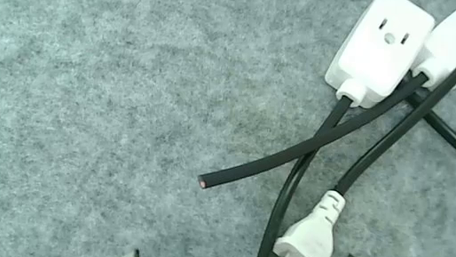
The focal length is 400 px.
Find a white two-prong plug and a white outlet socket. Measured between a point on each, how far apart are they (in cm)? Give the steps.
White two-prong plug: pixel (305, 247), depth ≈ 14.4 cm
White outlet socket: pixel (381, 44), depth ≈ 15.8 cm
Difference in the image plane ≈ 8.4 cm
Depth difference = 15.8 - 14.4 = 1.4 cm
Total distance = √(difference in the image plane² + depth difference²) = √(8.4² + 1.4²) = 8.5 cm
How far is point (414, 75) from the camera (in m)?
0.167
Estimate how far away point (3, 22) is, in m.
0.151
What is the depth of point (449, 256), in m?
0.167
